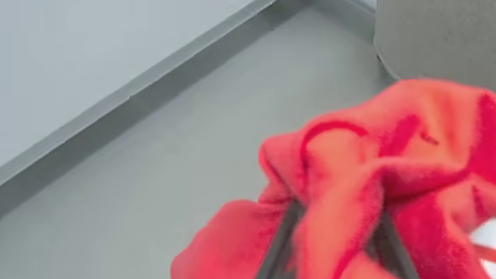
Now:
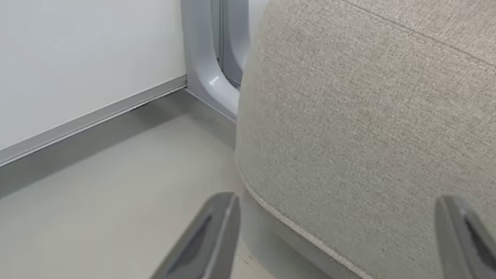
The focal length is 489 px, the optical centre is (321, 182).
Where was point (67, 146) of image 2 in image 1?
[209, 50]
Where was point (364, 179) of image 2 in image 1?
out of view
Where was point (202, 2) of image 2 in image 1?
out of view
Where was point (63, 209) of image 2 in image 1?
[219, 109]
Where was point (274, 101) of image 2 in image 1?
out of view
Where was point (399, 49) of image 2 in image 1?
out of view
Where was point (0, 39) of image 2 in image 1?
out of view
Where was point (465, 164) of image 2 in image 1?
out of view
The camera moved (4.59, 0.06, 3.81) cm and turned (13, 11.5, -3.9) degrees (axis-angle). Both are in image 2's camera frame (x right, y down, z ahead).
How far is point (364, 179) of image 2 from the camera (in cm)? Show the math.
Match in image 1: out of view, so can't triangulate
Depth ≈ 37.8 cm
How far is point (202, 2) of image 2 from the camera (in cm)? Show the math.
Match in image 1: out of view, so can't triangulate
Depth ≈ 63.1 cm
